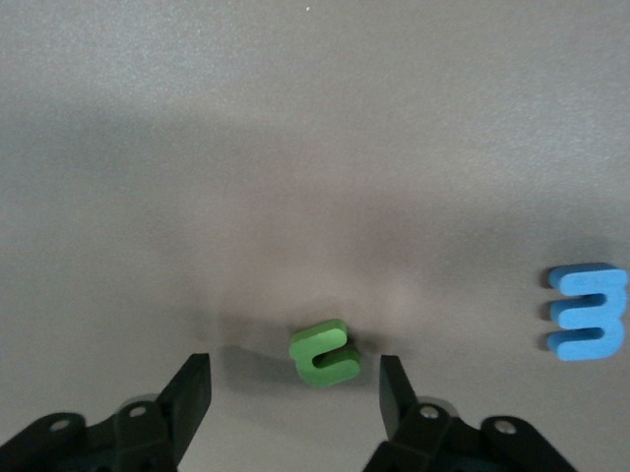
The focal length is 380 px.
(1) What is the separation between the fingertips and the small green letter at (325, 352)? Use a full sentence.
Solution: The gap from the gripper tips to the small green letter at (325, 352) is around 2.2 cm.
